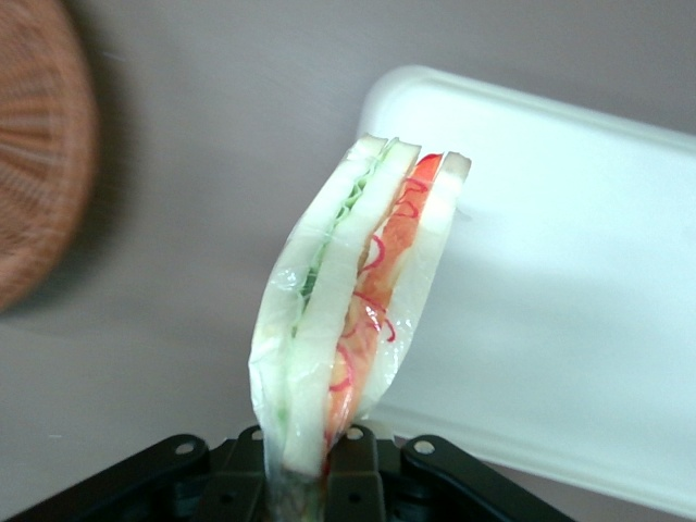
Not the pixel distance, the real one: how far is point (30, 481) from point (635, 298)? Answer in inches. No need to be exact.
21
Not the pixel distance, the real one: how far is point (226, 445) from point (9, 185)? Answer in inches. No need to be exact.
12
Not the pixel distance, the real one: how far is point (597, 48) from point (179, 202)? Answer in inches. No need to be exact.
12
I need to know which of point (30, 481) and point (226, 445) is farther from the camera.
point (30, 481)
